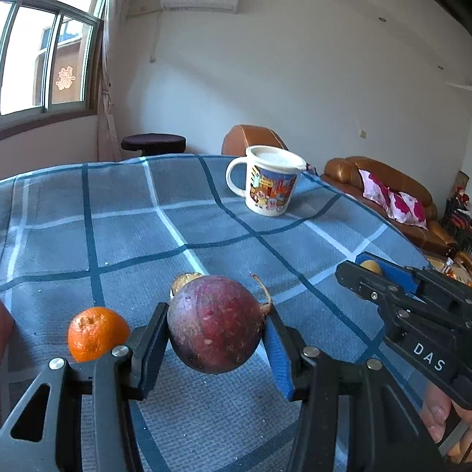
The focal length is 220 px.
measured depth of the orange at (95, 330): 5 inches
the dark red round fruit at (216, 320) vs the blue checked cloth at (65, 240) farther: the blue checked cloth
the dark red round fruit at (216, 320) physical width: 2 inches
